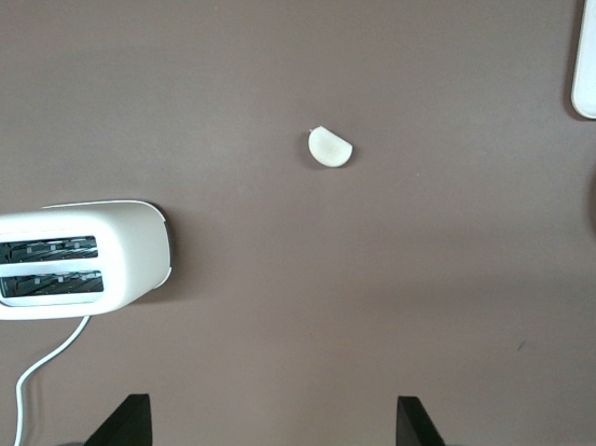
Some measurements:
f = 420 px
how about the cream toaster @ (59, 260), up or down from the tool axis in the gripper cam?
Head up to aim at the cream toaster @ (59, 260).
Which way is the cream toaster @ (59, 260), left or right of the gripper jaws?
It's left for the cream toaster @ (59, 260).
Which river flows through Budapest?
The Danube flows through Budapest.
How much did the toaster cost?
Can't tell from the photo.
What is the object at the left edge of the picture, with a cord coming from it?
A white toaster.
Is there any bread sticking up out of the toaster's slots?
No.
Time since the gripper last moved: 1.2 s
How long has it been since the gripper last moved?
1.2 s
